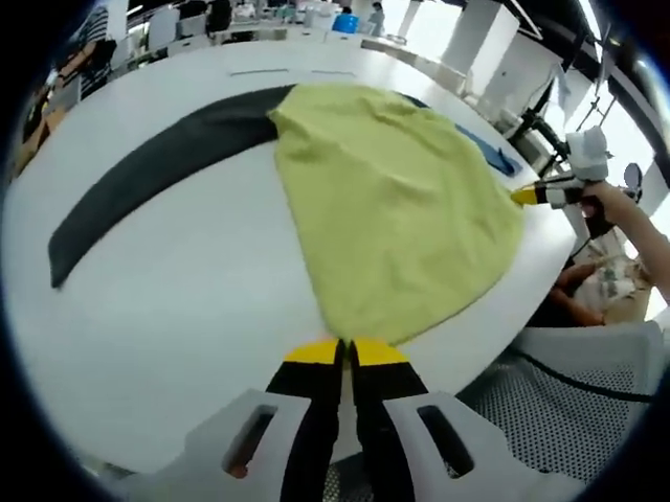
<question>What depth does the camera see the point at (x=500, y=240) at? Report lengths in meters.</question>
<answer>Close to 0.209 m.</answer>
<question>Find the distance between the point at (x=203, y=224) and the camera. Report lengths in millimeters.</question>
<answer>It's about 147 mm away.</answer>
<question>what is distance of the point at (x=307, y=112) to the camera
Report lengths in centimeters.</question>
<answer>The point at (x=307, y=112) sits about 23.3 cm away.</answer>
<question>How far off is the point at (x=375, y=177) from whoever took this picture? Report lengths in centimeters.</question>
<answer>The depth is 19.1 cm.</answer>
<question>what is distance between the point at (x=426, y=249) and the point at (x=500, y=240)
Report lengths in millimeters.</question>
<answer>About 120 mm apart.</answer>
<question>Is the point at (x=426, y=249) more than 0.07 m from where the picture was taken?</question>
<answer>yes</answer>
